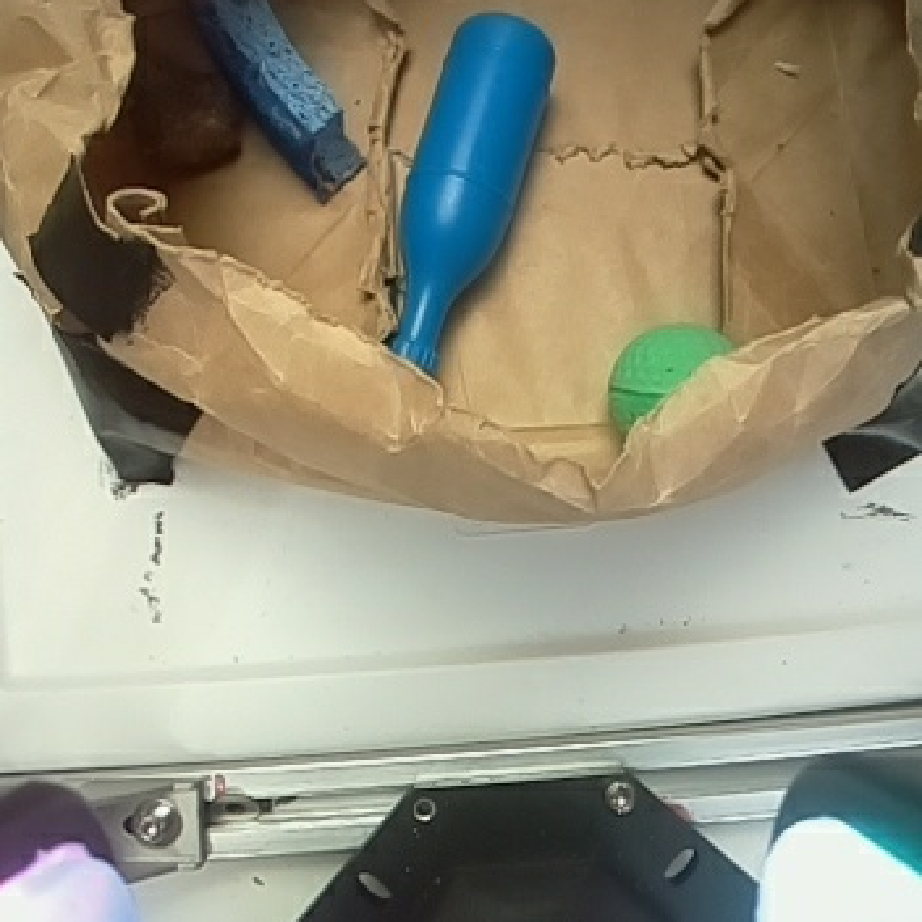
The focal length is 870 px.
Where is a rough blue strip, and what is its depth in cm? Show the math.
Location: (255, 53)
Endpoints: (246, 101), (302, 63)
Apparent size = sqrt((302 - 246)^2 + (101 - 63)^2) = 68 px
True size: about 2.1 cm
Distance = focal length * true size / apparent size = 870 * 2.1 / 68 = 26.9 cm
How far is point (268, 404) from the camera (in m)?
0.168
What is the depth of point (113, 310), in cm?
16.7
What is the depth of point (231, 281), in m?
0.158
